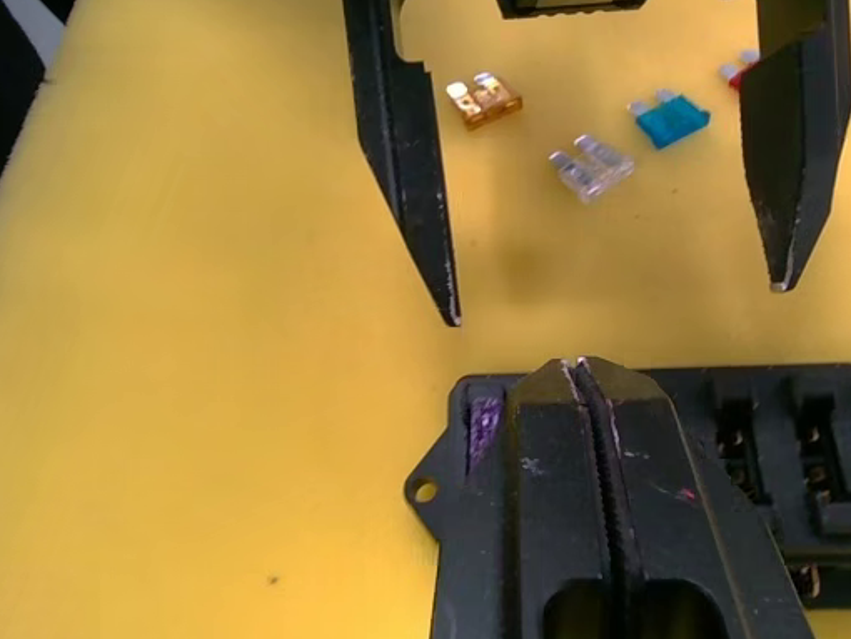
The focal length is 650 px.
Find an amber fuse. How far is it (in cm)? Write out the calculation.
Pixel: (486, 97)
Opposite edges: (455, 108), (506, 86)
Apparent size = √((506 − 455)² + (108 − 86)²) = 56 px
Actual size ≈ 1.7 cm
Depth = focal length × actual size ÷ apparent size = 650 × 1.7 ÷ 56 = 19.7 cm
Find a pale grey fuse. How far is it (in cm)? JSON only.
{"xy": [588, 171], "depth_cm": 18.3}
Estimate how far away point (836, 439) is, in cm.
11.9
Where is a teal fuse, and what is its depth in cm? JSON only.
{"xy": [668, 120], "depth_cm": 18.8}
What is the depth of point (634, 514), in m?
0.06
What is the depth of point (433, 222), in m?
0.13
